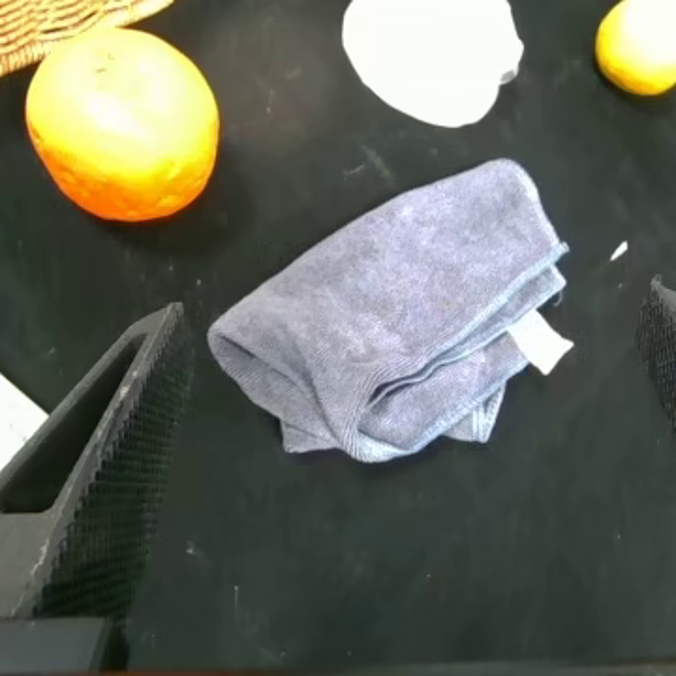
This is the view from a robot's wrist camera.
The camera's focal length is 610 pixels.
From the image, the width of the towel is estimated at 119 mm.
